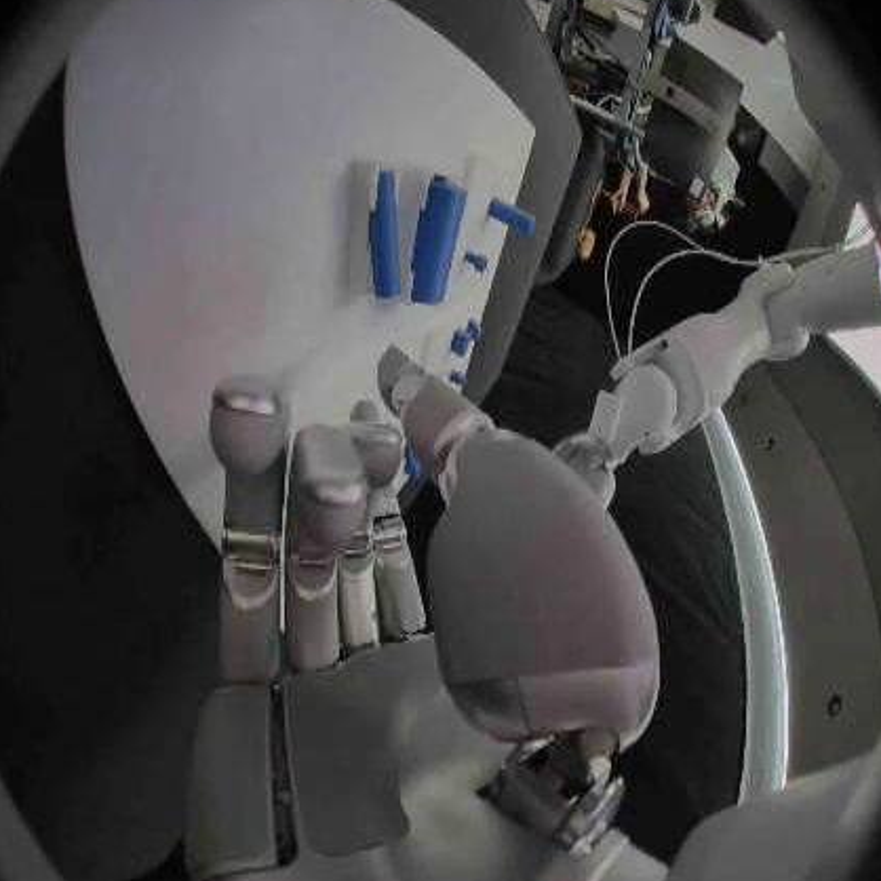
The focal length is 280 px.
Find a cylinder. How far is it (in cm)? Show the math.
Location: (437, 237)
Edges: (422, 303), (448, 181)
Size in pixels = √((448 - 422)² + (303 - 181)²) = 125 px
True size ≈ 6.2 cm
Depth = focal length × true size / size in pixels = 280 × 6.2 / 125 = 13.9 cm
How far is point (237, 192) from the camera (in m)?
0.066
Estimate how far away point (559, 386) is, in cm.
158.3
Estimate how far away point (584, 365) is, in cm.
182.4
